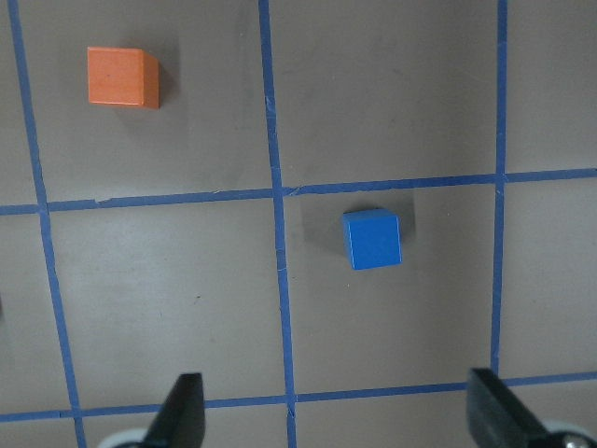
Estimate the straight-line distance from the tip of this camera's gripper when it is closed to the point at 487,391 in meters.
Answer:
0.05

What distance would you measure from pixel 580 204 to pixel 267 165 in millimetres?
339

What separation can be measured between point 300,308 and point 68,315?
25.3 centimetres

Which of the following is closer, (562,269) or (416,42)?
(416,42)

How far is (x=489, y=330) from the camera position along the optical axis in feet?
1.60

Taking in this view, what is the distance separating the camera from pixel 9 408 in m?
0.49

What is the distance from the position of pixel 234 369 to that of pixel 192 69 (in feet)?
1.06

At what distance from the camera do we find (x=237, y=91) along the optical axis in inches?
17.13

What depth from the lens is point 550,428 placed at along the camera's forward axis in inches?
20.19

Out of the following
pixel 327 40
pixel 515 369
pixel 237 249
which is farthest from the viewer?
pixel 515 369

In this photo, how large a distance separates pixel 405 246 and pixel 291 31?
250mm

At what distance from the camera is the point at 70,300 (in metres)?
0.47

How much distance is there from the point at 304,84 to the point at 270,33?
59 mm

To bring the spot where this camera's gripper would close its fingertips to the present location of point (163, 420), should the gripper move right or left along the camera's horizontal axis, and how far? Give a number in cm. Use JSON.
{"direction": "left", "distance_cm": 4.8}

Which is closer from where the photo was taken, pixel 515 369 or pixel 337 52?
pixel 337 52

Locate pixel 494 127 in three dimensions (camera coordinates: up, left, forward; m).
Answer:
(0.100, -0.201, 0.448)

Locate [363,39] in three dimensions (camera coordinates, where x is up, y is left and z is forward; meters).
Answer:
(0.183, -0.062, 0.429)

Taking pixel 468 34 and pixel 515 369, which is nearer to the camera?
pixel 468 34

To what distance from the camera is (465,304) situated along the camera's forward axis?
48.2 cm

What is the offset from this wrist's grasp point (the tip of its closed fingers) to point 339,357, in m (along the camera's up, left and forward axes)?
(-0.093, -0.032, 0.329)

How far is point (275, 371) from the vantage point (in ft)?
1.61

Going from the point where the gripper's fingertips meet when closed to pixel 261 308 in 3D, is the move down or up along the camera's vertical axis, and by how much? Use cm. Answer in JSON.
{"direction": "down", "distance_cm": 3.5}

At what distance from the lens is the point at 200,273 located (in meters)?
0.47

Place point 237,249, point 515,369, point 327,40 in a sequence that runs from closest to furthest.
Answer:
point 327,40, point 237,249, point 515,369

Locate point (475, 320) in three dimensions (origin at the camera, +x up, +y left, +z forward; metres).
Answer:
(-0.108, -0.196, 0.486)

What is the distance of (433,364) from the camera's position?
1.622 ft

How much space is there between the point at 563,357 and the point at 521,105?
291mm
